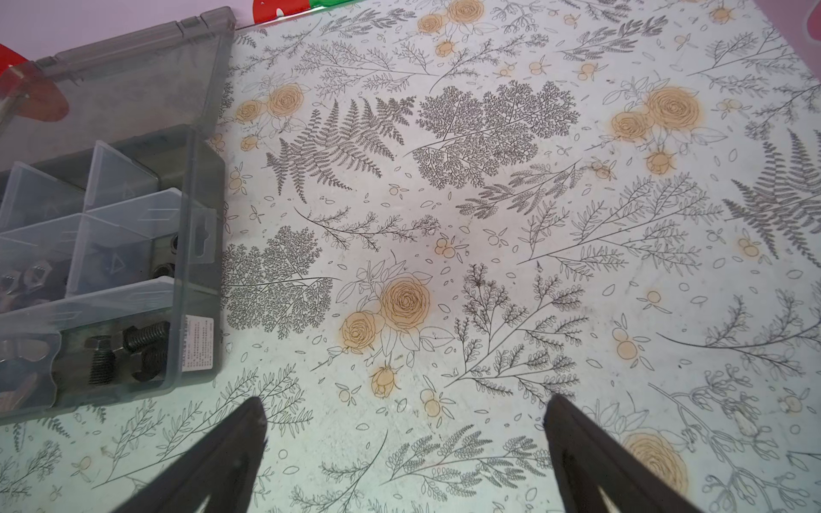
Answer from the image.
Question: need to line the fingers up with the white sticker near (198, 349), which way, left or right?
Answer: left

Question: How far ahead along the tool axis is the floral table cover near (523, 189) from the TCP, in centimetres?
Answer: 17.5

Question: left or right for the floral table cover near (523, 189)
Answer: right

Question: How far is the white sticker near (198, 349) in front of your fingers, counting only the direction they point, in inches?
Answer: 3.6

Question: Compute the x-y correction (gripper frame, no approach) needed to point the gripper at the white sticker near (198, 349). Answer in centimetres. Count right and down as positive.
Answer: -14.4, 6.4

